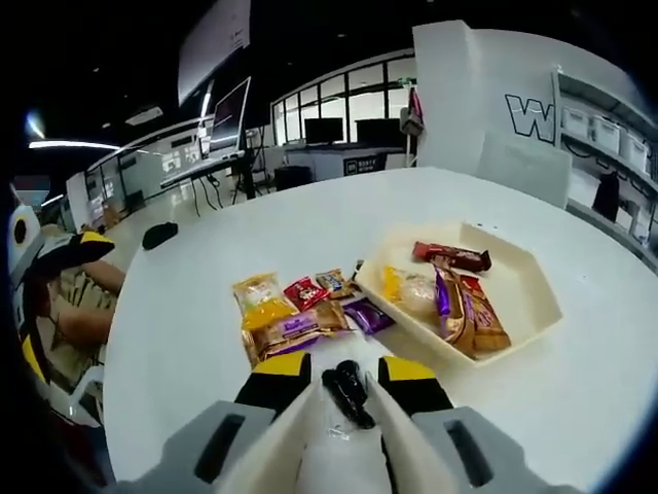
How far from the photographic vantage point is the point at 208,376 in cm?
13.0

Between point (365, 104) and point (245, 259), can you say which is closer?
point (245, 259)

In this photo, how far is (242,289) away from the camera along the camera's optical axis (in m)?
0.20

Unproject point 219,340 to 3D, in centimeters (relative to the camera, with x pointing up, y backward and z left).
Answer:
(-7.3, -16.2, 10.8)

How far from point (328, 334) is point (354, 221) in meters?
0.24

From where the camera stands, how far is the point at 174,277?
0.25 m

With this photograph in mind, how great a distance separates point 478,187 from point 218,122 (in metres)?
0.98

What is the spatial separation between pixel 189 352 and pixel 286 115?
19.838 feet

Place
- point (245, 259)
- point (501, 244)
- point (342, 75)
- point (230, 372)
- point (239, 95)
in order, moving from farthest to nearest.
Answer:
point (342, 75), point (239, 95), point (245, 259), point (501, 244), point (230, 372)

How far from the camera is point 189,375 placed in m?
0.13

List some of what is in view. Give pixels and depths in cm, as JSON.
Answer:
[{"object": "purple packet", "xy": [368, 315], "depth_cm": 17.3}]

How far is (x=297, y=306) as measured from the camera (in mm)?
184

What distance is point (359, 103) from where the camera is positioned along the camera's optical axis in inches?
131.41

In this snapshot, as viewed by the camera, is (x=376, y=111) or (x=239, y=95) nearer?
(x=239, y=95)

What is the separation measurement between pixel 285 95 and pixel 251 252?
19.686 ft

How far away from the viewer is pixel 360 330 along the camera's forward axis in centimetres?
17.0

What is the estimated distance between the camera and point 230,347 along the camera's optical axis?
15.7 centimetres

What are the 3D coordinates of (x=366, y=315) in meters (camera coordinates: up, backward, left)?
(-0.047, -0.173, -0.021)
